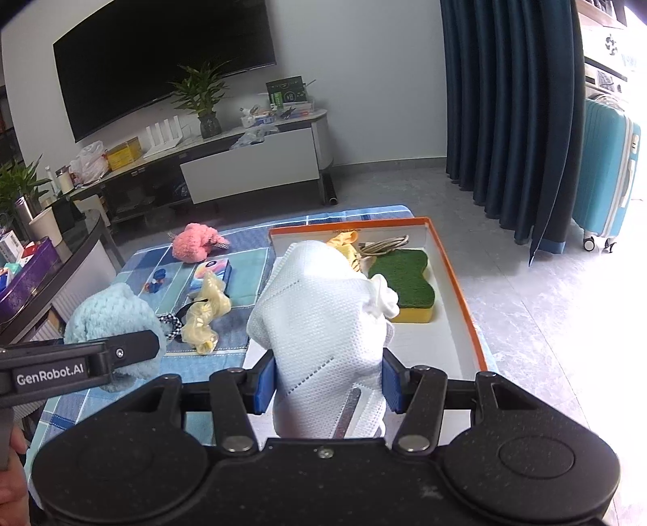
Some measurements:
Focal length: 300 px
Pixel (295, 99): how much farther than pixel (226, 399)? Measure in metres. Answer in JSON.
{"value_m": 1.24}
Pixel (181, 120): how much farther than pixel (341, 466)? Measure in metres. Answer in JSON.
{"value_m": 1.31}
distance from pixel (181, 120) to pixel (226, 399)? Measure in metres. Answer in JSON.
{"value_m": 1.76}
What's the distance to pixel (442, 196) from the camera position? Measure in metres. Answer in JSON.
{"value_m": 1.38}
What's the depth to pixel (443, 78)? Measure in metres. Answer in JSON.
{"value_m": 1.27}
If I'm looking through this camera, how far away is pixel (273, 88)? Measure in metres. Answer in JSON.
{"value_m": 1.28}
